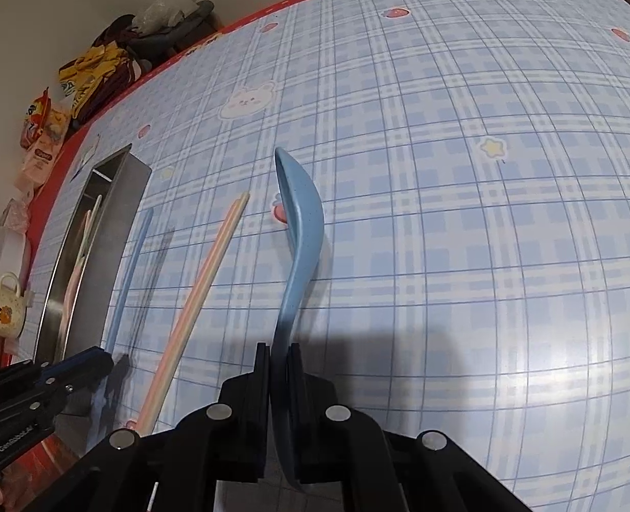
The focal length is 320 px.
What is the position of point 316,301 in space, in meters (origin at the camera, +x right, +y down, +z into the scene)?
(0.001, 0.025, 0.170)

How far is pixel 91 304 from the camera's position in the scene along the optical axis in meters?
0.229

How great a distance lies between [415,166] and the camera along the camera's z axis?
0.581 ft

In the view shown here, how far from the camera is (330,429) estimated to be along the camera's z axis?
0.224 feet

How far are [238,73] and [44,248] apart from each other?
1.481ft

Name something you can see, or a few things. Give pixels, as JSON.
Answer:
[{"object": "blue spoon", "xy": [301, 228]}]

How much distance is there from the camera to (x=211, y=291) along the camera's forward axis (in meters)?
0.203

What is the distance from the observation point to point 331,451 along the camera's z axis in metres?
0.063

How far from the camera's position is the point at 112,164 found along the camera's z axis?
297mm

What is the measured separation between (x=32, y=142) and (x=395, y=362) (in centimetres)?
99.4

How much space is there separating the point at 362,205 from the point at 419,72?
0.418 ft

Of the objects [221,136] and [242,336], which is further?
[221,136]

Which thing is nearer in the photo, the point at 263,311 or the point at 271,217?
the point at 263,311

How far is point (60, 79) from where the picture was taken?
0.689m

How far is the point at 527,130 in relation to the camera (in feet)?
0.504

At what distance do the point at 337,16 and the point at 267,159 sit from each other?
225mm

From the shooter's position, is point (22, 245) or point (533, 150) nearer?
point (533, 150)

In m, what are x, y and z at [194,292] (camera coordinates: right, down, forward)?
(-0.082, 0.025, 0.203)
